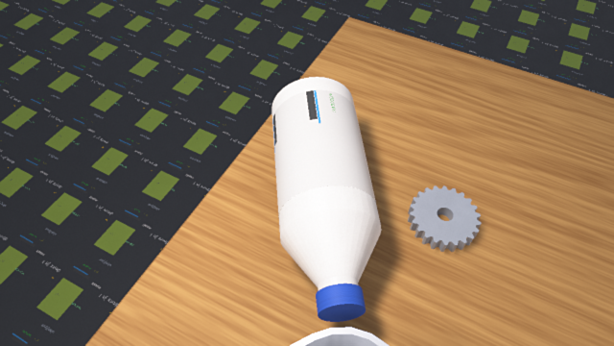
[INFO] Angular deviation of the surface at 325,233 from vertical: 56°
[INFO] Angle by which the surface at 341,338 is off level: 90°
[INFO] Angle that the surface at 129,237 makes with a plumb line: 90°
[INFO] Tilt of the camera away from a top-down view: 37°
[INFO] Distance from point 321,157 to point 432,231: 10.6 cm
